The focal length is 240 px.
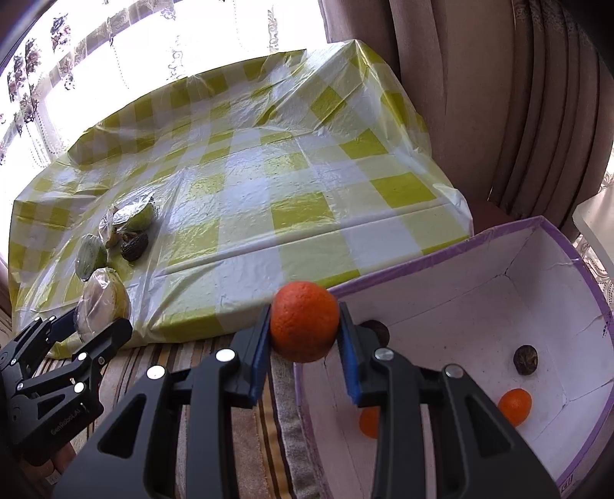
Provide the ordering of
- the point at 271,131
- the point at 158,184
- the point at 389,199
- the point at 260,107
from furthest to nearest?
the point at 260,107 → the point at 271,131 → the point at 158,184 → the point at 389,199

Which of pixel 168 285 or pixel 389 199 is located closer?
pixel 168 285

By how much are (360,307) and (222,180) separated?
0.24 m

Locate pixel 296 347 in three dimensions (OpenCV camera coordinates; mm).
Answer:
(-4, 39, 93)

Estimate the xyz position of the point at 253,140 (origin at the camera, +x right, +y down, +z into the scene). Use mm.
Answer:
(-97, -206, 391)

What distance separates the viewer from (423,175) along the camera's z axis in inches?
9.65

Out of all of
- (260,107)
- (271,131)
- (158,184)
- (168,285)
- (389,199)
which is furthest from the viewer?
(260,107)

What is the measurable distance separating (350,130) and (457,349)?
1.102 ft

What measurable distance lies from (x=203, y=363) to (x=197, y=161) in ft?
1.30

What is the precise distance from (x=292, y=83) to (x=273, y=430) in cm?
55.3

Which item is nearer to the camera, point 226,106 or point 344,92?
point 344,92

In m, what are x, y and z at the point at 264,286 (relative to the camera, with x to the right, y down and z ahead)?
(-0.032, 0.026, 0.179)

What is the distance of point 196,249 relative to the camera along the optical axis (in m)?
0.22

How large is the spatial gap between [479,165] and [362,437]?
776mm

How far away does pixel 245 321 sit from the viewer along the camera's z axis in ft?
0.57

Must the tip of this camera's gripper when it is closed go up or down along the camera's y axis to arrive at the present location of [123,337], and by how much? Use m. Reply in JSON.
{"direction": "down", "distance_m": 0.022}

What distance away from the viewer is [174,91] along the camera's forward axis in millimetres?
464

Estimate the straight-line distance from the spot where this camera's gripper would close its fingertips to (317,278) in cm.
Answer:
5.1

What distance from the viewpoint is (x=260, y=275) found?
0.19m

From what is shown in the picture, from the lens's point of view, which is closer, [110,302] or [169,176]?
[110,302]

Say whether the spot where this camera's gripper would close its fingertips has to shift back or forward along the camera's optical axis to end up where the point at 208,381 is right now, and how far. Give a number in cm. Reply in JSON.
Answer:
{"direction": "back", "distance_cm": 6.6}

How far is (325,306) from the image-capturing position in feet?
0.32

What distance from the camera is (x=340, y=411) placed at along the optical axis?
200mm

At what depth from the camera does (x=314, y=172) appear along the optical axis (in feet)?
0.91

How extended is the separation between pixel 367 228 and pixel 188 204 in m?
0.22

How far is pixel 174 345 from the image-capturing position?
0.17 metres

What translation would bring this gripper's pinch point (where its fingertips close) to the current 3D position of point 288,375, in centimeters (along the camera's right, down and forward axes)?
(-1.5, 6.0, 3.9)
